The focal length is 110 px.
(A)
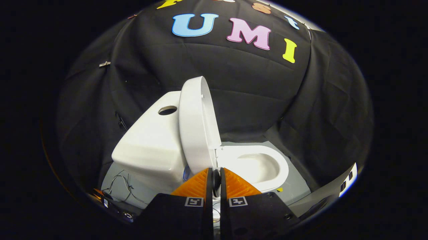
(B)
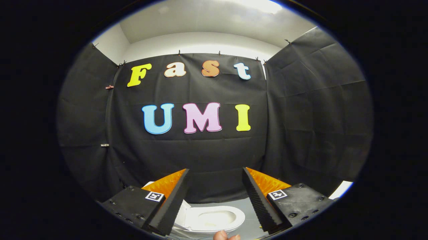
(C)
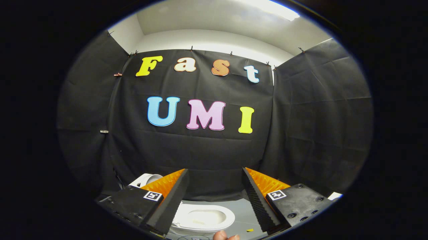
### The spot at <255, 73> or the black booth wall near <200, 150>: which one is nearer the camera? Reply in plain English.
Should be the black booth wall near <200, 150>.

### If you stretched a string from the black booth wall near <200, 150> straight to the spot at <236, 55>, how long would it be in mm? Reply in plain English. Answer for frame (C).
About 1460 millimetres apart.

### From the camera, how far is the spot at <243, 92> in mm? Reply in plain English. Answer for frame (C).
Close to 1130 millimetres.

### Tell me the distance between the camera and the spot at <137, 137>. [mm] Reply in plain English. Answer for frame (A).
Its depth is about 150 millimetres.

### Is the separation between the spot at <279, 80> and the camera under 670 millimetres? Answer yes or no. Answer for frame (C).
No.

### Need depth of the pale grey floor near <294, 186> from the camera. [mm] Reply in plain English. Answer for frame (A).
Estimated at 720 millimetres.

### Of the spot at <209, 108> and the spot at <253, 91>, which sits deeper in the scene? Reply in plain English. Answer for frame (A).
The spot at <253, 91> is farther.

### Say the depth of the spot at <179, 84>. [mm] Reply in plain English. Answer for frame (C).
The camera is 1011 millimetres from the spot at <179, 84>.

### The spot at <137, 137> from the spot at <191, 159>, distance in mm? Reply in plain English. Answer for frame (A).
The distance is about 104 millimetres.

